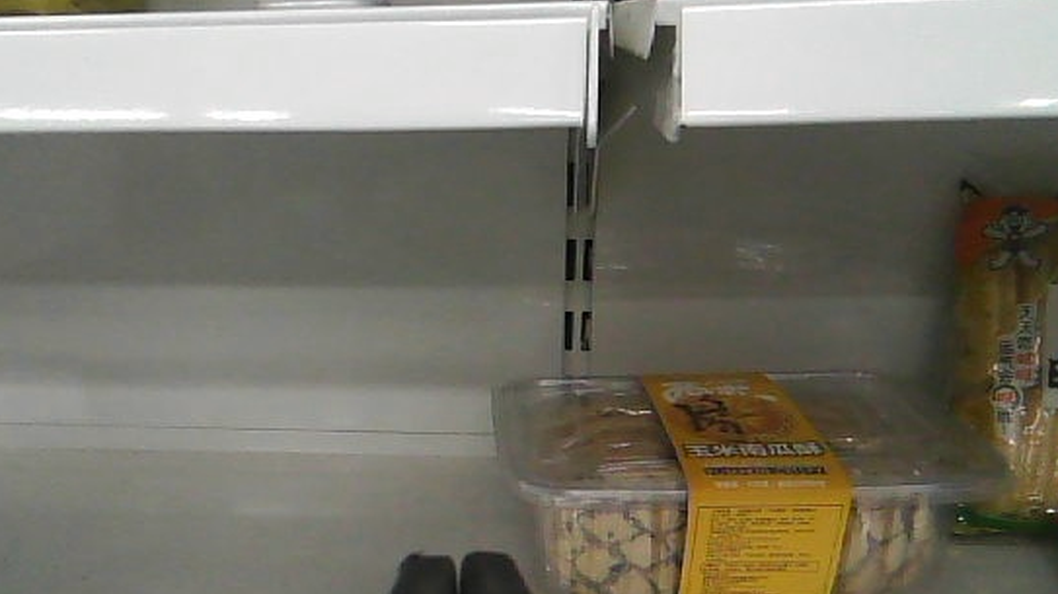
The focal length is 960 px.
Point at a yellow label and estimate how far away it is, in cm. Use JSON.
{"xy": [770, 483], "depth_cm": 43.7}
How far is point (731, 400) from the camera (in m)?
0.523
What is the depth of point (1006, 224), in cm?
54.9
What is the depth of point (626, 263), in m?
0.625
